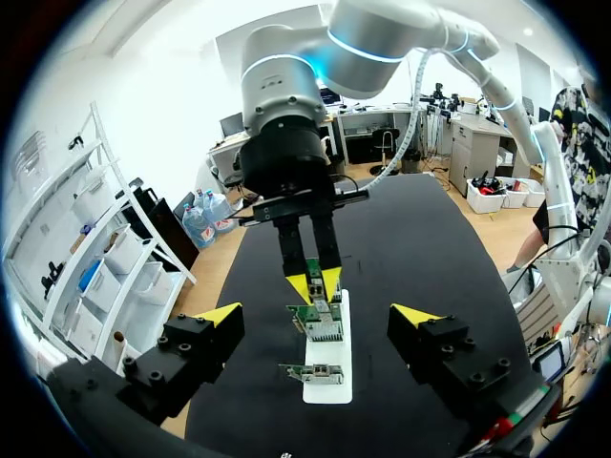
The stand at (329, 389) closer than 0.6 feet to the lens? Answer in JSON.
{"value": false}
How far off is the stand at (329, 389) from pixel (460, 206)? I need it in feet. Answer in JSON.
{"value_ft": 6.5}
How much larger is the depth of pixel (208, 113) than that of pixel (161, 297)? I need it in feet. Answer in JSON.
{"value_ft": 4.0}
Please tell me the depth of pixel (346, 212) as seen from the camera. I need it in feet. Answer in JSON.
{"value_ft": 2.0}
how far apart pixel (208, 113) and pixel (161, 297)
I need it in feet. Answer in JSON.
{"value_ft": 8.8}
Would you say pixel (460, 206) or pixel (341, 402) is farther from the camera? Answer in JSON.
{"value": "pixel (460, 206)"}
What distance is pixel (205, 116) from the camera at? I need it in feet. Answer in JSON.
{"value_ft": 7.7}
